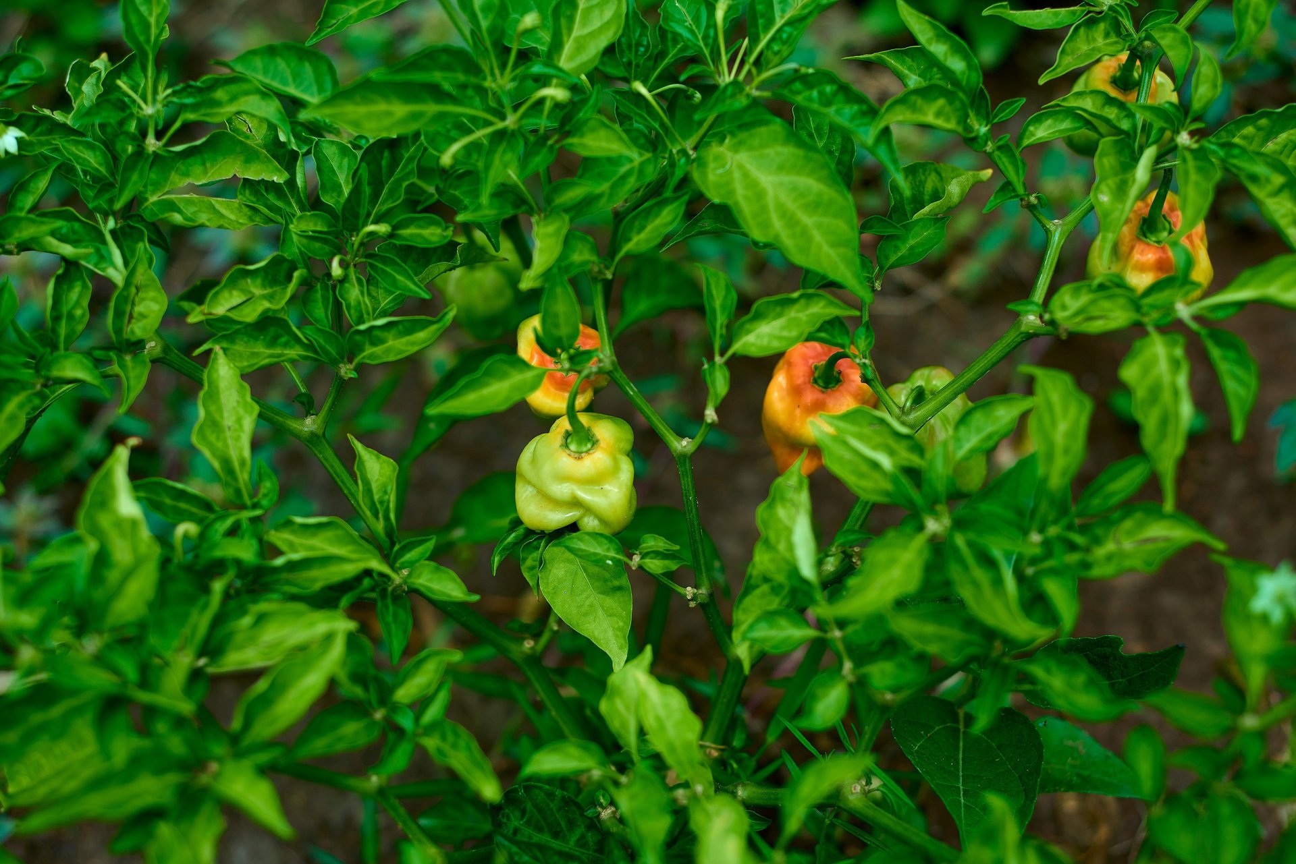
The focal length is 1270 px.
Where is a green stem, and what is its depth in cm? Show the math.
Position in the image: (701, 552)
Endpoints: (680, 454), (727, 655)
Size in pixels = sqrt((727 - 680)^2 + (655 - 454)^2) = 206 px
Physical size ≈ 8.0 cm
Depth = focal length * physical size / size in pixels = 1270 * 8.0 / 206 = 49.3 cm
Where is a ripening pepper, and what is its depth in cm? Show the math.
Position in the image: (941, 423)
Endpoints: (914, 371), (976, 490)
Size in pixels = sqrt((976 - 914)^2 + (490 - 371)^2) = 134 px
Physical size ≈ 5.5 cm
Depth = focal length * physical size / size in pixels = 1270 * 5.5 / 134 = 52.1 cm
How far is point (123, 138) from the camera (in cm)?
45.9
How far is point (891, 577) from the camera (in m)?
0.387
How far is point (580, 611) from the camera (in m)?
0.487
